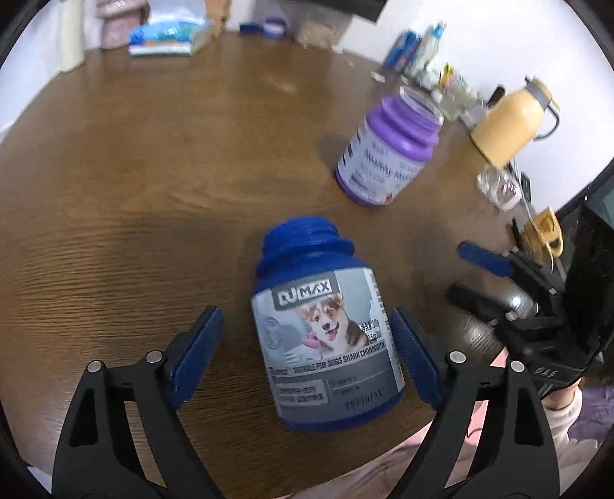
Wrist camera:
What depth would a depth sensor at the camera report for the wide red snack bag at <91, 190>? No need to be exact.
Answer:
I can't find the wide red snack bag in this picture.
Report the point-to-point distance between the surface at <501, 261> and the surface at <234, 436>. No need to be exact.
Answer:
The segment joining the surface at <501, 261> and the surface at <234, 436> has a length of 24 centimeters.
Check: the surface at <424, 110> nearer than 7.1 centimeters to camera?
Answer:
no
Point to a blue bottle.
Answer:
<325, 345>
